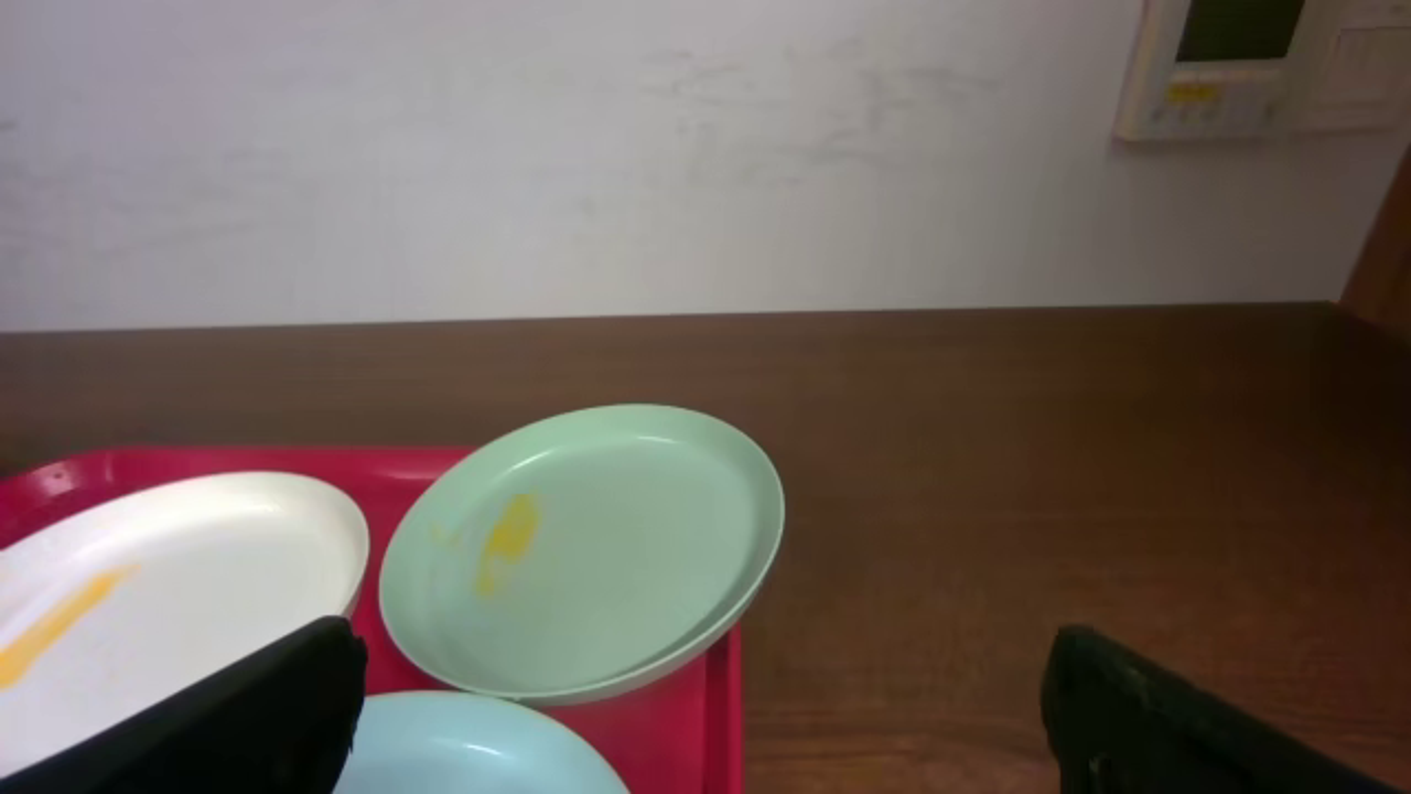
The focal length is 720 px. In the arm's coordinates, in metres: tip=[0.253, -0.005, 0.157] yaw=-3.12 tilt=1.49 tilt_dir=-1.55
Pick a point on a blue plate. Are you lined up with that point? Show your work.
Blue plate: pixel (477, 748)
Where the gripper would land, going straight down: below the image
Offset right in the image: about -0.085 m
Offset up in the image: about 0.095 m
Image right, in the arm's axes = (cos(yaw), sin(yaw)) = (cos(-3.12), sin(-3.12)) = (-1.000, -0.022)
Image up, in the arm's axes = (-sin(yaw), cos(yaw)) = (0.022, -1.000)
Move = offset right * image right + offset up * image up = -0.085 * (-1.000, -0.022) + 0.095 * (0.022, -1.000) = (0.087, -0.093) m
Goal = tip + move = (0.253, -0.005) + (0.087, -0.093) = (0.340, -0.098) m
Distance to move = sqrt(0.087^2 + (-0.093)^2) = 0.127 m
Lined up (within 0.02 m)? 0.127 >= 0.02, so no
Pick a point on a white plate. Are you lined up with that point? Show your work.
White plate: pixel (168, 576)
Where the gripper would land, going straight down: below the image
Offset right in the image: about -0.266 m
Offset up in the image: about 0.192 m
Image right, in the arm's axes = (cos(yaw), sin(yaw)) = (cos(-3.12), sin(-3.12)) = (-1.000, -0.022)
Image up, in the arm's axes = (-sin(yaw), cos(yaw)) = (0.022, -1.000)
Move = offset right * image right + offset up * image up = -0.266 * (-1.000, -0.022) + 0.192 * (0.022, -1.000) = (0.270, -0.186) m
Goal = tip + move = (0.253, -0.005) + (0.270, -0.186) = (0.523, -0.191) m
Distance to move = sqrt(0.270^2 + (-0.186)^2) = 0.328 m
Lined up (within 0.02 m)? 0.328 >= 0.02, so no
